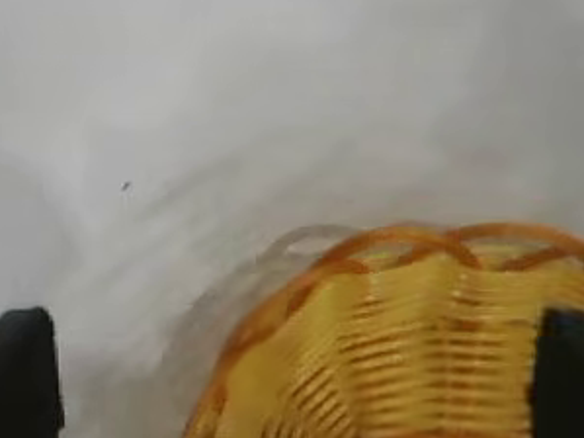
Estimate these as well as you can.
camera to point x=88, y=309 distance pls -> 252 mm
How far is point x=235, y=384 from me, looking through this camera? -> 255 mm
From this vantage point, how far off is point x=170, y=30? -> 261 mm
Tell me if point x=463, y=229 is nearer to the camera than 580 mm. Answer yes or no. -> yes
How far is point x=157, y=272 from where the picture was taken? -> 256 mm
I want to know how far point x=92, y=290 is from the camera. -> 252 mm
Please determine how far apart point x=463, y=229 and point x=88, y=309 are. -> 102 mm
